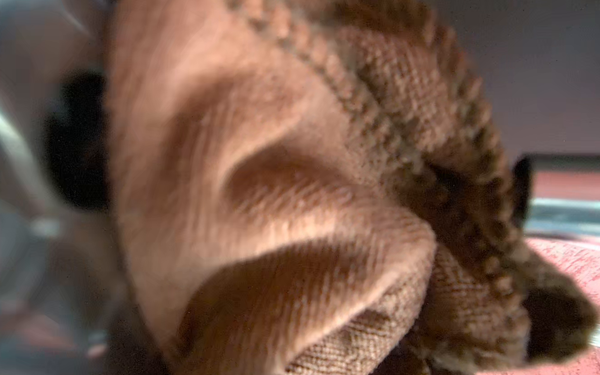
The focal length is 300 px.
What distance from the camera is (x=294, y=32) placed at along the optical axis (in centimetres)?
5.6

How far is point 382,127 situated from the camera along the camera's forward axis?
0.066 m

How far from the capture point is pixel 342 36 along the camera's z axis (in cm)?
6.0

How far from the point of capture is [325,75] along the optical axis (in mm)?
60

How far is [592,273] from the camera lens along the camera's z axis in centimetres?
65.3

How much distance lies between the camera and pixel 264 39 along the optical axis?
5.4cm

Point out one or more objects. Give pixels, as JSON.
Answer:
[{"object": "cloth", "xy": [273, 197]}]

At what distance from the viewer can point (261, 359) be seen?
0.059 m
